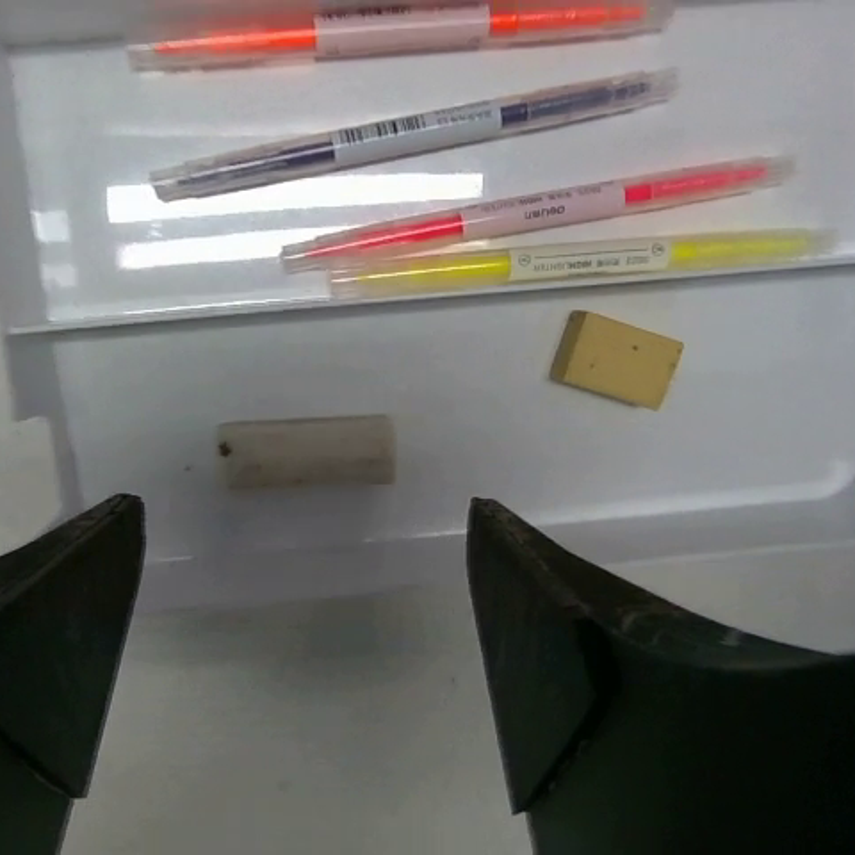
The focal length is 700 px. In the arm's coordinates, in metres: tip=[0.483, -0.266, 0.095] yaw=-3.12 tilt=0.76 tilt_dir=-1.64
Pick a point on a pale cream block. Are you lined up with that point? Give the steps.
Pale cream block: pixel (305, 451)
Going straight down, the gripper lands at: (293, 457)
Error right in the image ~ 0.004 m
Error up in the image ~ 0.001 m
Image right, in the arm's axes = (cos(yaw), sin(yaw)) = (cos(-3.12), sin(-3.12)) = (-1.000, -0.022)
Image up, in the arm's axes = (-sin(yaw), cos(yaw)) = (0.022, -1.000)
Move = error right * image right + error up * image up = 0.004 * (-1.000, -0.022) + 0.001 * (0.022, -1.000) = (-0.004, -0.001) m
Goal = tip + move = (0.483, -0.266) + (-0.004, -0.001) = (0.479, -0.267) m
Distance to move = sqrt((-0.004)**2 + (-0.001)**2) = 0.004 m
Lined up (within 0.02 m)? 0.004 < 0.02, so yes
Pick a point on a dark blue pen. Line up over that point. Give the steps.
Dark blue pen: pixel (412, 129)
Going straight down, the gripper lands at: (293, 457)
Error right in the image ~ 0.035 m
Error up in the image ~ 0.097 m
Image right, in the arm's axes = (cos(yaw), sin(yaw)) = (cos(-3.12), sin(-3.12)) = (-1.000, -0.022)
Image up, in the arm's axes = (-sin(yaw), cos(yaw)) = (0.022, -1.000)
Move = error right * image right + error up * image up = 0.035 * (-1.000, -0.022) + 0.097 * (0.022, -1.000) = (-0.033, -0.098) m
Goal = tip + move = (0.483, -0.266) + (-0.033, -0.098) = (0.450, -0.364) m
Distance to move = sqrt((-0.033)**2 + (-0.098)**2) = 0.103 m
Lined up before the move (within 0.02 m)? 0.103 >= 0.02, so no
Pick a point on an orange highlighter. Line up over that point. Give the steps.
Orange highlighter: pixel (394, 31)
Going straight down, the gripper lands at: (293, 457)
Error right in the image ~ 0.030 m
Error up in the image ~ 0.122 m
Image right, in the arm's axes = (cos(yaw), sin(yaw)) = (cos(-3.12), sin(-3.12)) = (-1.000, -0.022)
Image up, in the arm's axes = (-sin(yaw), cos(yaw)) = (0.022, -1.000)
Move = error right * image right + error up * image up = 0.030 * (-1.000, -0.022) + 0.122 * (0.022, -1.000) = (-0.027, -0.123) m
Goal = tip + move = (0.483, -0.266) + (-0.027, -0.123) = (0.456, -0.389) m
Distance to move = sqrt((-0.027)**2 + (-0.123)**2) = 0.126 m
Lined up before the move (within 0.02 m)? 0.126 >= 0.02, so no
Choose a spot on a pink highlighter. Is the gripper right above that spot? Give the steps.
Pink highlighter: pixel (537, 211)
Going straight down, the gripper lands at: (293, 457)
Error right in the image ~ 0.072 m
Error up in the image ~ 0.073 m
Image right, in the arm's axes = (cos(yaw), sin(yaw)) = (cos(-3.12), sin(-3.12)) = (-1.000, -0.022)
Image up, in the arm's axes = (-sin(yaw), cos(yaw)) = (0.022, -1.000)
Move = error right * image right + error up * image up = 0.072 * (-1.000, -0.022) + 0.073 * (0.022, -1.000) = (-0.070, -0.075) m
Goal = tip + move = (0.483, -0.266) + (-0.070, -0.075) = (0.413, -0.341) m
Distance to move = sqrt((-0.070)**2 + (-0.075)**2) = 0.103 m
Lined up (within 0.02 m)? 0.103 >= 0.02, so no
